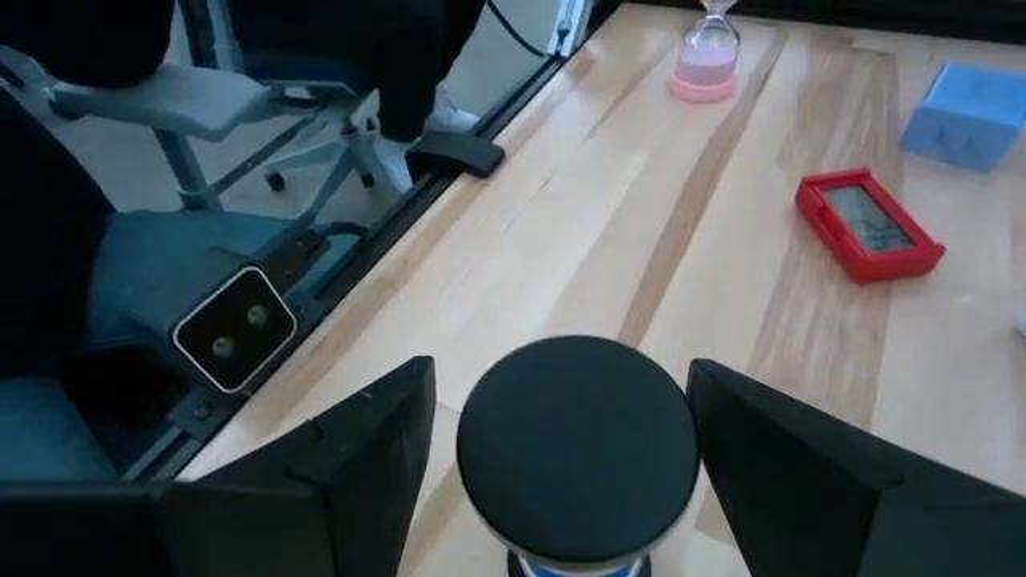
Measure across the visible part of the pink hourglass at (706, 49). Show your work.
Physical span ≈ 3.6 cm
Endpoints: (680, 46), (737, 54)
Apparent span = √((737 − 680)² + (54 − 46)²) = 58 px
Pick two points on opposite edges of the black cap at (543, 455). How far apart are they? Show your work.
Physical span ≈ 4.1 cm
Endpoints: (457, 455), (698, 455)
Apparent span = 698 − 457 = 241 px
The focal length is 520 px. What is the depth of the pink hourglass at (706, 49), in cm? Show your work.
Depth = focal length × physical span / apparent span = 520 × 3.6 / 58 = 32.3 cm
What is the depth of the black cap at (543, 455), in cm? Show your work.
Depth = focal length × physical span / apparent span = 520 × 4.1 / 241 = 8.8 cm
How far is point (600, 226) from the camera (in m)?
0.278
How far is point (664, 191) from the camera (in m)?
0.291
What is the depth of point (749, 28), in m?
0.407
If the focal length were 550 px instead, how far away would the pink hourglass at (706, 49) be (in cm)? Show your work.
Depth = focal length × physical span / apparent span = 550 × 3.6 / 58 = 34.1 cm
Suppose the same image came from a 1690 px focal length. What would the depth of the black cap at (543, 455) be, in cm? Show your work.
Depth = focal length × physical span / apparent span = 1690 × 4.1 / 241 = 28.8 cm
